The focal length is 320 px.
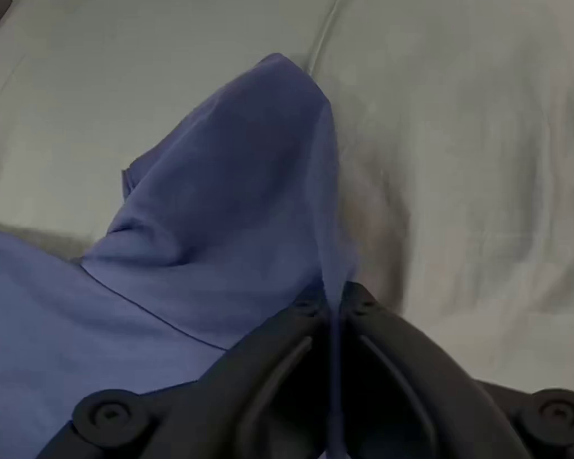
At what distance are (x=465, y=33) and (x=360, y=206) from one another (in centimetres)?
14.3

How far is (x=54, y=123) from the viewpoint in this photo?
0.799 ft

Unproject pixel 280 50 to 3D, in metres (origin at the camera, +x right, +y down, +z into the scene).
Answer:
(-0.007, -0.120, 0.191)

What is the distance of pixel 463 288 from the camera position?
130 millimetres

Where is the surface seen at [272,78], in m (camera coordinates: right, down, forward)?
(-0.010, -0.088, 0.171)

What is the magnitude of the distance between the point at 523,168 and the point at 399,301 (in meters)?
0.10

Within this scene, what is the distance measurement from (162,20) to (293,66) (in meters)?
0.17

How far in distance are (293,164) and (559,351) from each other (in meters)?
0.17

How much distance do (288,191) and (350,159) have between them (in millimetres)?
38

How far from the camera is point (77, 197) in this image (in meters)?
0.21

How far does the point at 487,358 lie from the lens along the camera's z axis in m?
0.12

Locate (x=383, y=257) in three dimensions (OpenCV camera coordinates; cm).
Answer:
(4.4, 1.4, 14.3)

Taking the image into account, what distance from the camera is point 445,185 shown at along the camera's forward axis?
0.467 ft

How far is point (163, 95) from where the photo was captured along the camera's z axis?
0.682 feet

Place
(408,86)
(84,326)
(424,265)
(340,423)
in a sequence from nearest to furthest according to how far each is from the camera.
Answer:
1. (340,423)
2. (424,265)
3. (408,86)
4. (84,326)

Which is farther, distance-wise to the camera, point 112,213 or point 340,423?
point 112,213

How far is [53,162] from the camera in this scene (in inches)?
8.91

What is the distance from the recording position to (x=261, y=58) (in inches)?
7.61

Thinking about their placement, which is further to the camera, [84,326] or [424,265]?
[84,326]

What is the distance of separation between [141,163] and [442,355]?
0.647 feet

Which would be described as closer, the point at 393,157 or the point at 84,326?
the point at 393,157

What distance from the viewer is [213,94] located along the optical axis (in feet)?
0.62

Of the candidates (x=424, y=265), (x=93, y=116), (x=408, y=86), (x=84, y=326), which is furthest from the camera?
(x=93, y=116)
